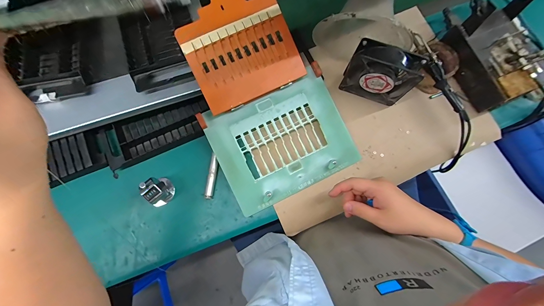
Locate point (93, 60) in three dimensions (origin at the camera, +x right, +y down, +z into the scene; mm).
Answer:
(-356, -183, 466)

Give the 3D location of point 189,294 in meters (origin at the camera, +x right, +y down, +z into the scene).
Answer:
(-0.371, 0.638, 1.058)

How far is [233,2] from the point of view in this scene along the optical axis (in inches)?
17.00

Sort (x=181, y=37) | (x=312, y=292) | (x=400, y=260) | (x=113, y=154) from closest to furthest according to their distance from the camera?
(x=312, y=292) → (x=400, y=260) → (x=181, y=37) → (x=113, y=154)

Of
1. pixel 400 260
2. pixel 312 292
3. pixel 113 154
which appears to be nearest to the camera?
pixel 312 292

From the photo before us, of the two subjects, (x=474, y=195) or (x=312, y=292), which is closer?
(x=312, y=292)

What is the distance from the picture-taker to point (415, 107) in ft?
1.643

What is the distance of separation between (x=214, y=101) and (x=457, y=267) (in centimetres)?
42.6

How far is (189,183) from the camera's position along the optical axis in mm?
473

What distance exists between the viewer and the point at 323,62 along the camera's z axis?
50.8 cm

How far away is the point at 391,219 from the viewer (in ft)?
1.189

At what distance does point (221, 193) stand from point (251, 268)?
0.184 meters

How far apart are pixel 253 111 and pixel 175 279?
3.102 ft

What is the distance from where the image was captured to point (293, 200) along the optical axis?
1.504 feet

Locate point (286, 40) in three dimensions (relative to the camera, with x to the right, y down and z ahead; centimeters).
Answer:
(2.8, -21.4, 44.7)

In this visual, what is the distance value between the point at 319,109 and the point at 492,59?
0.332 metres

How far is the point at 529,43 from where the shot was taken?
1.478ft

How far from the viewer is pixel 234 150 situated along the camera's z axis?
0.456m

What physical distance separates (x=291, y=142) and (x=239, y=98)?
13.3 centimetres

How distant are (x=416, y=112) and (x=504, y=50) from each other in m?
0.179

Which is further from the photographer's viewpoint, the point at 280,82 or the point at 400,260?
the point at 280,82

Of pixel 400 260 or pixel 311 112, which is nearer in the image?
pixel 400 260

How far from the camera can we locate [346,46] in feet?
1.661
